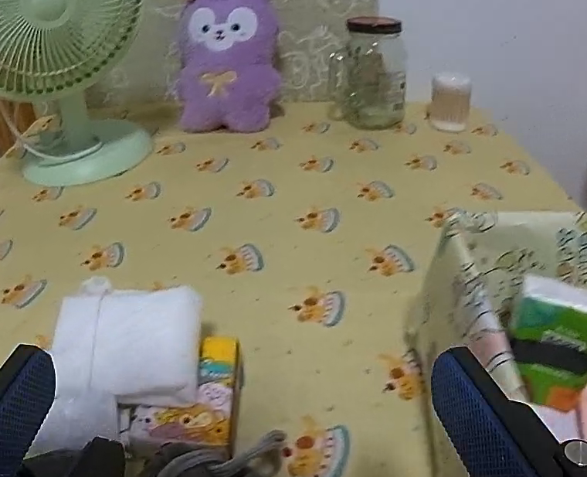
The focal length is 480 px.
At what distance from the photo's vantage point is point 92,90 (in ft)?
2.191

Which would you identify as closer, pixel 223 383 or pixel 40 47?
pixel 223 383

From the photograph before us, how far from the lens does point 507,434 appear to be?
80 mm

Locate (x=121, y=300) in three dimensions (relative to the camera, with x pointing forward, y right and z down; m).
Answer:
(0.254, -0.096, 0.035)

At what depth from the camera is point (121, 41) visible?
0.438m

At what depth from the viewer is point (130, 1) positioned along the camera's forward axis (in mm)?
414

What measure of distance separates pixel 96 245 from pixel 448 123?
0.464m

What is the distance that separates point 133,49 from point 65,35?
27.6 centimetres

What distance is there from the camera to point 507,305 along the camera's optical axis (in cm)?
25.7

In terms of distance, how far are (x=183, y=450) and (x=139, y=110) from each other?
0.577 m

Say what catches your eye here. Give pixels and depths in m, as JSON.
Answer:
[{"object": "tablecloth", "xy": [246, 229], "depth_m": 0.409}]

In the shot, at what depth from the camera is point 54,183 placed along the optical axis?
49.0 centimetres

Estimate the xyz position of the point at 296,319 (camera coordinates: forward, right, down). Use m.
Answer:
(0.317, 0.003, 0.054)

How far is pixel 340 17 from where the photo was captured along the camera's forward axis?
0.631 meters

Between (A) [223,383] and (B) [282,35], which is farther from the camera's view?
(B) [282,35]

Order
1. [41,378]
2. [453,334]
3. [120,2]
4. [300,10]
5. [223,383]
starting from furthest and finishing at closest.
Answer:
[300,10], [120,2], [223,383], [453,334], [41,378]

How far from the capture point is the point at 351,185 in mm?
477

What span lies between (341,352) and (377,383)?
0.033 meters
